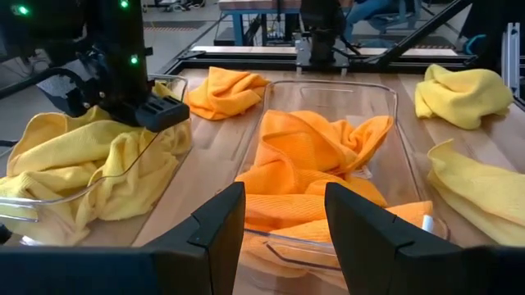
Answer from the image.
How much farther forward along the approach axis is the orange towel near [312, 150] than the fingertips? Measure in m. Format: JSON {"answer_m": 0.163}
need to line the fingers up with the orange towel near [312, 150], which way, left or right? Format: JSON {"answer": "right"}
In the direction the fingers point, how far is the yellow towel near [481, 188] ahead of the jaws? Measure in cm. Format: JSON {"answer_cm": 17.4}
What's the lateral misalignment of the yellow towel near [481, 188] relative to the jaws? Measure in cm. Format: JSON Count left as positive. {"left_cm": -24.0}
